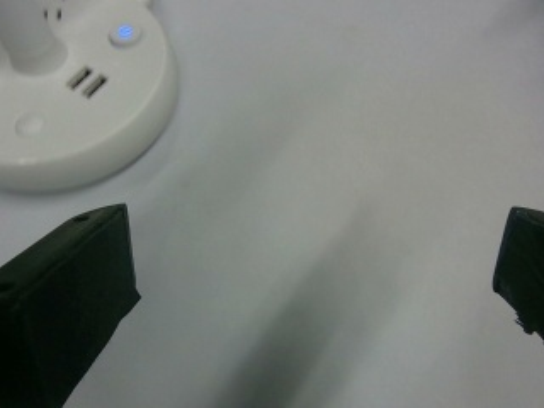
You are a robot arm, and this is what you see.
lit blue button (x, y):
column 123, row 33
less depth (the spot at pixel column 527, row 317 vs the spot at pixel column 107, row 184):
The spot at pixel column 527, row 317.
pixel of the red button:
Red button not found.
the spot at pixel column 413, row 145 observed depth:
20.3 cm.
